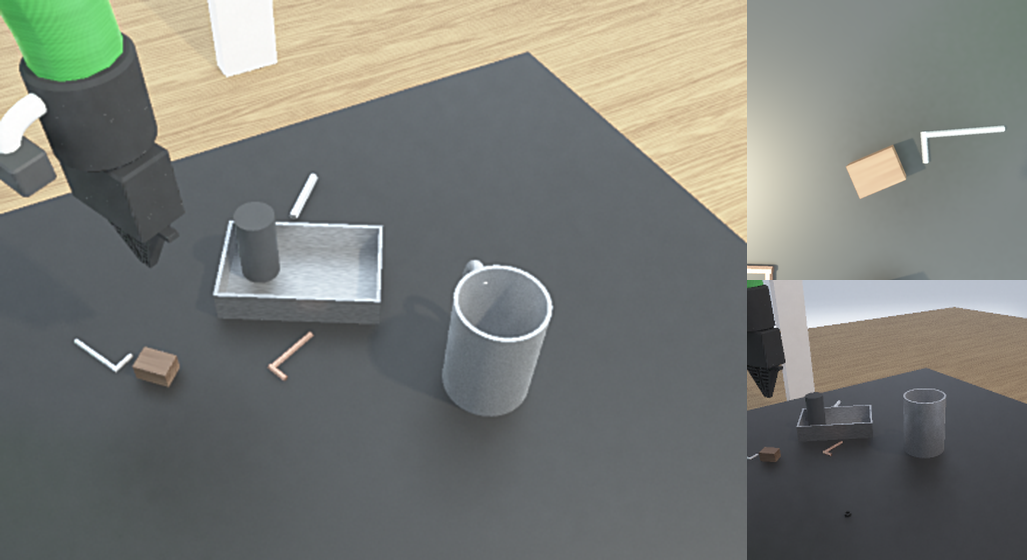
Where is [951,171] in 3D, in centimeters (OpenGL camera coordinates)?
(4.3, -2.1, -24.6)

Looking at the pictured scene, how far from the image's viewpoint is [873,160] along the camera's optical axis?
0.23 m

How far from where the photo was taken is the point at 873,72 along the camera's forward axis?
0.24m

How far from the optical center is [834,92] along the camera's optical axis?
246 mm

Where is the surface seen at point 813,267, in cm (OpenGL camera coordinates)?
(-5.0, -8.7, -25.5)

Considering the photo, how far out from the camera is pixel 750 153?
25.2 centimetres

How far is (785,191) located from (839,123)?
0.193ft

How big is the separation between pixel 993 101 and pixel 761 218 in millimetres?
174

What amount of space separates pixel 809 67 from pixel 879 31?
0.05 metres

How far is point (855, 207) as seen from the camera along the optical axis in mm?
251

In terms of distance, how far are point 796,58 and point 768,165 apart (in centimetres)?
7.4

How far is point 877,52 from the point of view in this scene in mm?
243

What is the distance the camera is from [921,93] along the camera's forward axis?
243 mm

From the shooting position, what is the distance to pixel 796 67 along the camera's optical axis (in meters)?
0.25

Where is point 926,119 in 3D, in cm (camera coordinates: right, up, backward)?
(2.6, 1.3, -24.4)

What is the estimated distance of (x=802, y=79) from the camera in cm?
24.7

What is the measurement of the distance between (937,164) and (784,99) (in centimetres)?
11.0

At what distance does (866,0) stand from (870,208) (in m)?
0.14
